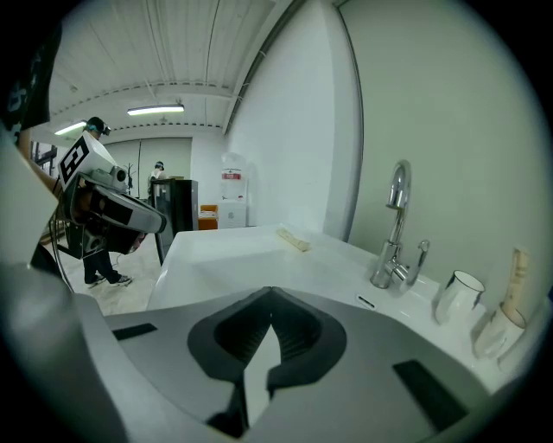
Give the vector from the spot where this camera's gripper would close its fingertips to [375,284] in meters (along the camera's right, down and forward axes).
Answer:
(0.248, 0.099, 0.144)

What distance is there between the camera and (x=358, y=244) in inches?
19.33

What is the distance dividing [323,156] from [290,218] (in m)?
0.339

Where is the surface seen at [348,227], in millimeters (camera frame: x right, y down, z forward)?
(326, 31, 535)

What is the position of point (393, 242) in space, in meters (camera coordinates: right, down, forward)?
(0.252, 0.046, 0.220)

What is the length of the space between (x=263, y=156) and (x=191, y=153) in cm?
337.1

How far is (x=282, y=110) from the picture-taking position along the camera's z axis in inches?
26.57

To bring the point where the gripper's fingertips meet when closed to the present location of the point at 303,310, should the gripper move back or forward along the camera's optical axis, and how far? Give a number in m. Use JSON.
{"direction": "back", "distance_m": 0.034}

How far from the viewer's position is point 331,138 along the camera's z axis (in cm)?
40.6

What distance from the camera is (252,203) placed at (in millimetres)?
1247

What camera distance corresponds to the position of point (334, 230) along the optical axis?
51.3 cm

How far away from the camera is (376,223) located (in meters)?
0.425

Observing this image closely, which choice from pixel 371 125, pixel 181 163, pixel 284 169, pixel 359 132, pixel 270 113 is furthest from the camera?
pixel 181 163

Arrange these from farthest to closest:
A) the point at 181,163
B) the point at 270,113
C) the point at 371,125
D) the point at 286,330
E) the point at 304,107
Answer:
the point at 181,163 → the point at 270,113 → the point at 304,107 → the point at 371,125 → the point at 286,330

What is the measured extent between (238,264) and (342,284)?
0.926 feet

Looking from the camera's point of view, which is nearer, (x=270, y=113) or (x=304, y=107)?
(x=304, y=107)

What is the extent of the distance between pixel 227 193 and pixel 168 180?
0.553 metres

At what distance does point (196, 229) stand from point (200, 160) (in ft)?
9.424

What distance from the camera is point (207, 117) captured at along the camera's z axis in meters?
2.617

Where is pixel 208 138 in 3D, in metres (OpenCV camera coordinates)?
(-1.913, -2.365, 3.157)

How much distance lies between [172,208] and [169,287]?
980 millimetres

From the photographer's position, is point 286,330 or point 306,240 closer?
point 286,330

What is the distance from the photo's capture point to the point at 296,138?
0.582m

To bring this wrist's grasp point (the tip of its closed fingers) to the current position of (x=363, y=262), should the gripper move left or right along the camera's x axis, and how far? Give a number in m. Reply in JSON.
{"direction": "right", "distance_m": 0.258}

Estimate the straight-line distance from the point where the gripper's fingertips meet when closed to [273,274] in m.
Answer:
0.249

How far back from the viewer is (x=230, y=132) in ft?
8.818

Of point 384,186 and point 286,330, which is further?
point 384,186
